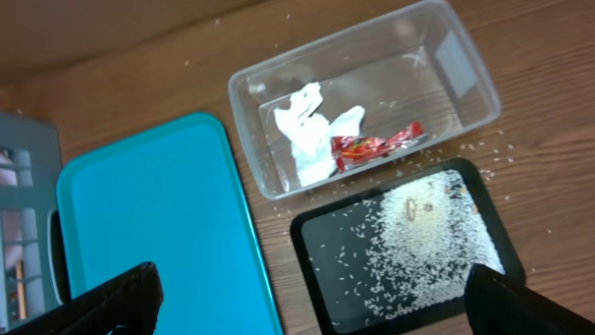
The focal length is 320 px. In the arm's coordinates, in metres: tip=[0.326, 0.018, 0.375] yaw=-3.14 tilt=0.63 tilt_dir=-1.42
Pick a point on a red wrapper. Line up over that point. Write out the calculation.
Red wrapper: pixel (378, 143)
Going straight down, the gripper lands at: (339, 236)
Gap right in the image: about 0.058 m
Gap up in the image: about 0.133 m
Image right, in the arm's axes = (cos(yaw), sin(yaw)) = (cos(-3.14), sin(-3.14)) = (-1.000, -0.002)
Image up, in the arm's axes = (-sin(yaw), cos(yaw)) = (0.002, -1.000)
Move = gap right * image right + gap up * image up = 0.058 * (-1.000, -0.002) + 0.133 * (0.002, -1.000) = (-0.058, -0.133) m
Goal = tip + move = (0.326, 0.018) + (-0.058, -0.133) = (0.268, -0.115) m
Distance to move = sqrt((-0.058)^2 + (-0.133)^2) = 0.145 m
Lined up to begin with (within 0.02 m)? 0.145 >= 0.02, so no
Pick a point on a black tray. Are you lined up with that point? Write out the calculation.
Black tray: pixel (329, 253)
Going straight down, the gripper lands at: (339, 236)
Gap right in the image: about -0.015 m
Gap up in the image: about -0.025 m
Image right, in the arm's axes = (cos(yaw), sin(yaw)) = (cos(-3.14), sin(-3.14)) = (-1.000, -0.002)
Image up, in the arm's axes = (-sin(yaw), cos(yaw)) = (0.002, -1.000)
Move = gap right * image right + gap up * image up = -0.015 * (-1.000, -0.002) + (-0.025) * (0.002, -1.000) = (0.015, 0.025) m
Goal = tip + move = (0.326, 0.018) + (0.015, 0.025) = (0.341, 0.043) m
Distance to move = sqrt(0.015^2 + 0.025^2) = 0.029 m
Lined up (within 0.02 m)? 0.029 >= 0.02, so no
